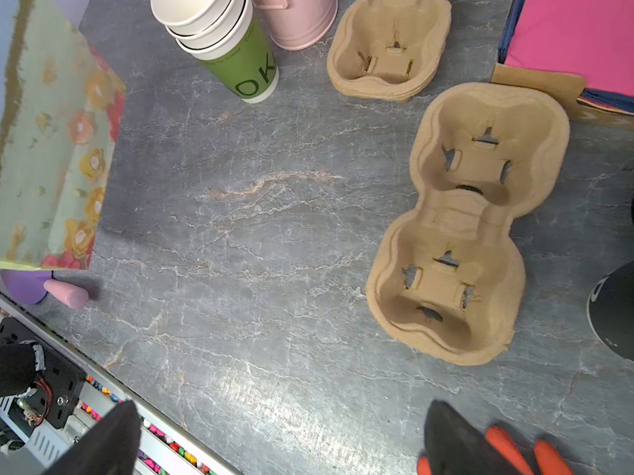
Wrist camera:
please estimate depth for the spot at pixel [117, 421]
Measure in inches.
3.2 in
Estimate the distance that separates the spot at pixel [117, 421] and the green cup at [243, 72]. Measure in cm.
35.5 cm
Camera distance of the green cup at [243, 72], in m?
0.362 m
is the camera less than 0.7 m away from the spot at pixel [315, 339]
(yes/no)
yes
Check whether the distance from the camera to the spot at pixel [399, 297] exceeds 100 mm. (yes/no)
yes
